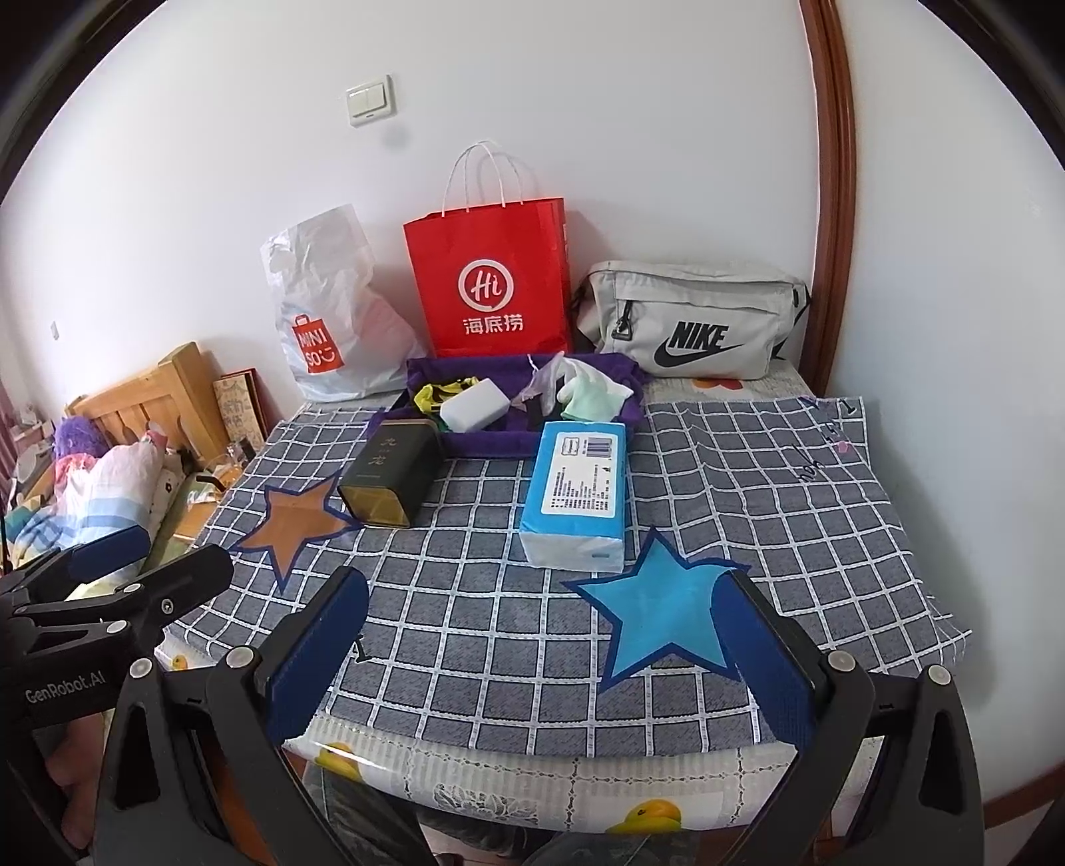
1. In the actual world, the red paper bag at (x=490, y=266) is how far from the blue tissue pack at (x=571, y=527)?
16.3 in
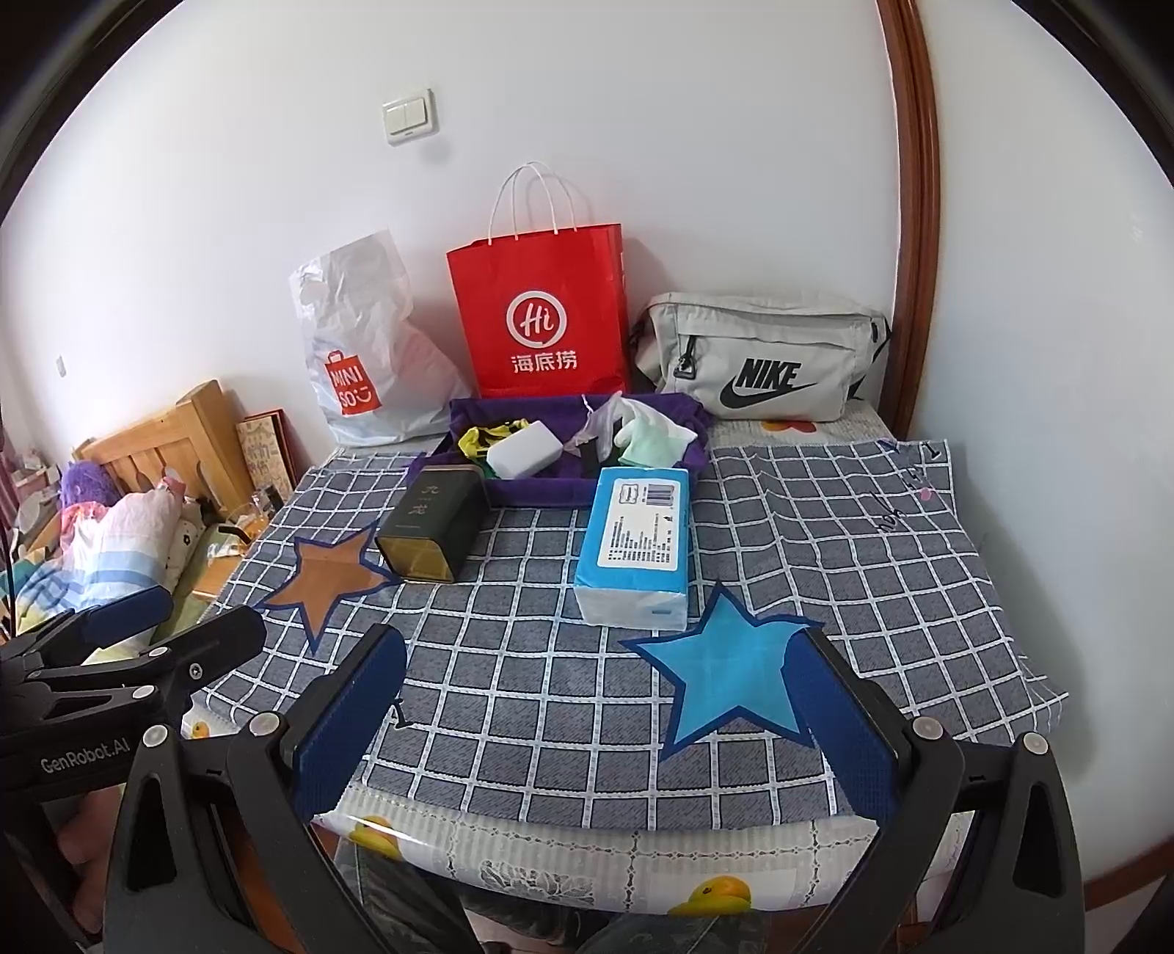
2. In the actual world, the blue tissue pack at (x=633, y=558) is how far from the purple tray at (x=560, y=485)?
6.1 in
